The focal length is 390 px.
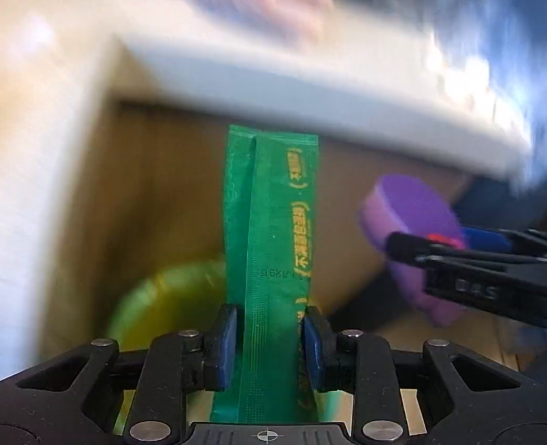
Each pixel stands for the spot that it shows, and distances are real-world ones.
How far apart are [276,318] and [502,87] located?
1.361ft

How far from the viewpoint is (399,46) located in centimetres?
38.0

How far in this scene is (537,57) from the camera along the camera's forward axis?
0.344m

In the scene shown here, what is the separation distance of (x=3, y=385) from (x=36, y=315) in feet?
0.301

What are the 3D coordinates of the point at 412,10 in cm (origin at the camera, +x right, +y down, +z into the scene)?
(16.6, -25.1, 39.8)

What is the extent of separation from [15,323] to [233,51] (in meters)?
0.238

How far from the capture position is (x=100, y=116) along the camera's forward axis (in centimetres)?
22.8

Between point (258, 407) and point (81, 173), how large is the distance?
0.152 metres

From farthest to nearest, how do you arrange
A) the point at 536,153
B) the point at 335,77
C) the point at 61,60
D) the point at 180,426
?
the point at 536,153 → the point at 335,77 → the point at 61,60 → the point at 180,426

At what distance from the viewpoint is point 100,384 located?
75 mm

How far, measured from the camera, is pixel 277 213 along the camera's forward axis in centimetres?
14.7

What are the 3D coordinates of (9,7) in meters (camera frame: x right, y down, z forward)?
(-0.225, -0.184, 0.242)

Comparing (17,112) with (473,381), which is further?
(17,112)

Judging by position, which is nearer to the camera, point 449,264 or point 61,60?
point 449,264

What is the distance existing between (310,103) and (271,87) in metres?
0.038

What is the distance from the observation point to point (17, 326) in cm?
13.7

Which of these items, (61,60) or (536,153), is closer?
(61,60)

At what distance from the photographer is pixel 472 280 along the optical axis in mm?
169

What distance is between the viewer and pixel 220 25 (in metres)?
0.296

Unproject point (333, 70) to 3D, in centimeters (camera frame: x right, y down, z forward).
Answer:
(5.0, -12.6, 30.7)

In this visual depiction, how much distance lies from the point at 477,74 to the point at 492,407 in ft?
1.415

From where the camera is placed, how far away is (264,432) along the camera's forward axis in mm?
62

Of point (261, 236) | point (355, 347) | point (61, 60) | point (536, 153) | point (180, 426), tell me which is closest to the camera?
point (180, 426)
